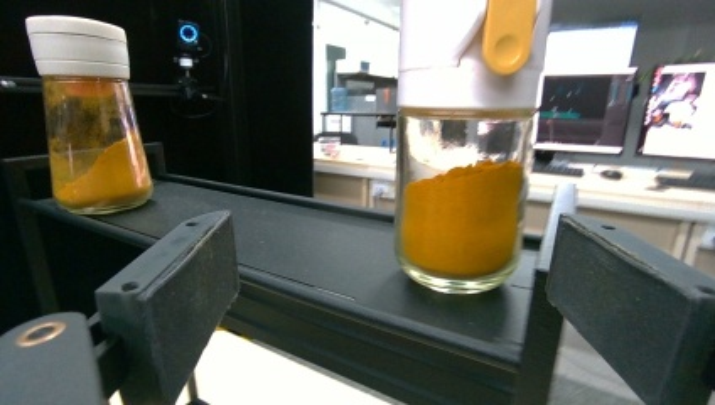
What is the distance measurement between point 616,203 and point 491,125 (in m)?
1.200

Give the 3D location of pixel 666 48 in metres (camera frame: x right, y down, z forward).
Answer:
(3.629, -1.811, 4.270)

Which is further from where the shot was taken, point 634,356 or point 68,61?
point 68,61

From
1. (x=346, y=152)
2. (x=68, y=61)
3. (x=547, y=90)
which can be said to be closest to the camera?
(x=68, y=61)

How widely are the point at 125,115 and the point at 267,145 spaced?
133.3 cm

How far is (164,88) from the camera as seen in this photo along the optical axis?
119.7 cm

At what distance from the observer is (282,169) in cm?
162.8

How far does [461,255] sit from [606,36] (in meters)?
4.790

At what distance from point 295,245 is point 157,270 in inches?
5.95

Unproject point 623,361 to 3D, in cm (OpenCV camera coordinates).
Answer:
(5.3, 3.2, 7.3)

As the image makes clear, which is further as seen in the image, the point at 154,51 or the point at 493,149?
the point at 154,51

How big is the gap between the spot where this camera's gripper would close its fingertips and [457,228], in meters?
0.052

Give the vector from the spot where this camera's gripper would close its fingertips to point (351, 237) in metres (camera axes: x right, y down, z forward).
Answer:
(-0.012, 0.015, 0.123)

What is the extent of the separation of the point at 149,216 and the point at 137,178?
0.116 ft

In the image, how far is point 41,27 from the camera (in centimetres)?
21.8

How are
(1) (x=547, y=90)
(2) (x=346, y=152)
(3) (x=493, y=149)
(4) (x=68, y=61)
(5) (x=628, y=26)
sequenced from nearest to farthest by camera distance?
(3) (x=493, y=149) < (4) (x=68, y=61) < (1) (x=547, y=90) < (2) (x=346, y=152) < (5) (x=628, y=26)

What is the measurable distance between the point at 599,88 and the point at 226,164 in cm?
153.4

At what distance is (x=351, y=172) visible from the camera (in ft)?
5.438

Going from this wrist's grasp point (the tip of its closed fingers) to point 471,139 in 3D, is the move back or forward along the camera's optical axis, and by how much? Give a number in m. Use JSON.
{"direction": "forward", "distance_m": 0.031}

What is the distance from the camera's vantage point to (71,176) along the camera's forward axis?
0.247 metres

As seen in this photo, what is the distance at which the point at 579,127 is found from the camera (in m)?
1.544

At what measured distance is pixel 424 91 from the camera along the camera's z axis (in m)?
0.146

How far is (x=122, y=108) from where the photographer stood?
0.835ft

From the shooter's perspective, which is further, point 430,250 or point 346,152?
point 346,152

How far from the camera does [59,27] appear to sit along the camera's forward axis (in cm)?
21.9

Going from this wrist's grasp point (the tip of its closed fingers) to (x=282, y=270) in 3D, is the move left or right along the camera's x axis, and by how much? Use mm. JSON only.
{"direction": "left", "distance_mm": 47}

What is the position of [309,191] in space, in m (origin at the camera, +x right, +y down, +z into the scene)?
(-0.222, -0.052, 1.718)
